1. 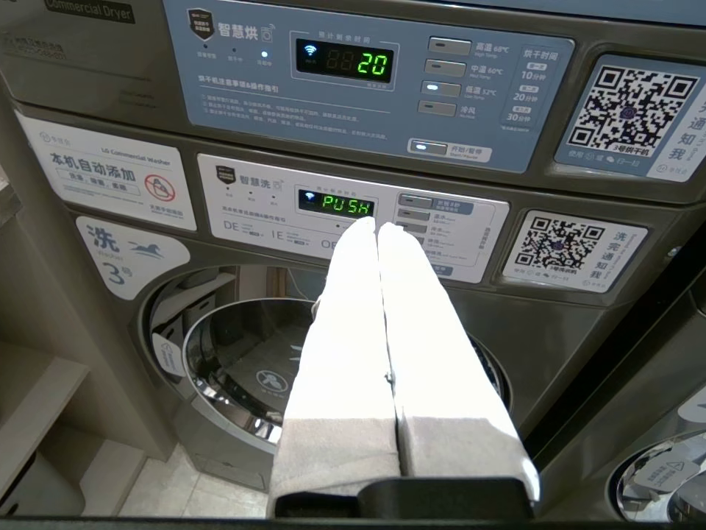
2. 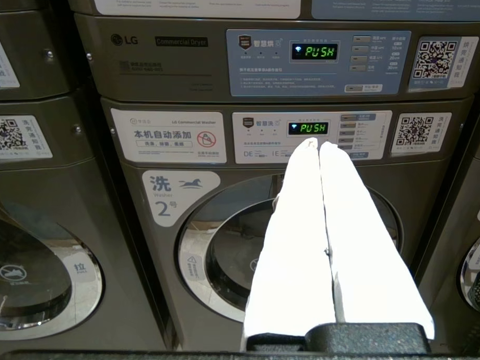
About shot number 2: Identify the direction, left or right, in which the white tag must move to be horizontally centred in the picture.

Right.

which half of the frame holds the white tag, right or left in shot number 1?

Right.

